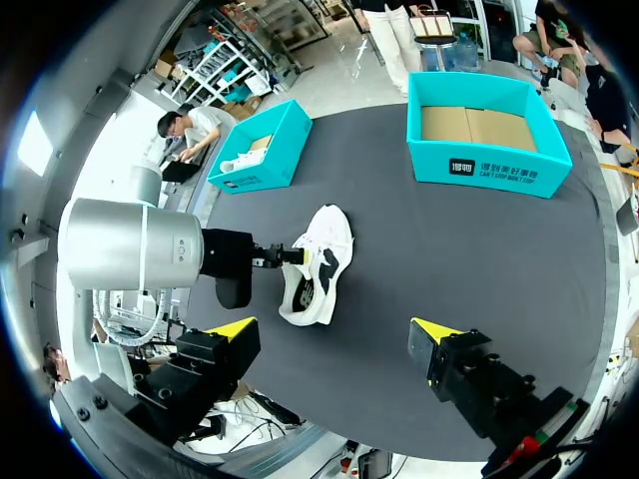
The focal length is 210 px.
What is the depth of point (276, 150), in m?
0.578
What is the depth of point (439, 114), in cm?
47.7
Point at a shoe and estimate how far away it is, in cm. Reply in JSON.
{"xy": [333, 248], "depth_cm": 46.5}
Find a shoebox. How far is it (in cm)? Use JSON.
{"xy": [285, 122], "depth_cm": 58.5}
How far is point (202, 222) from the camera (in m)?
0.898
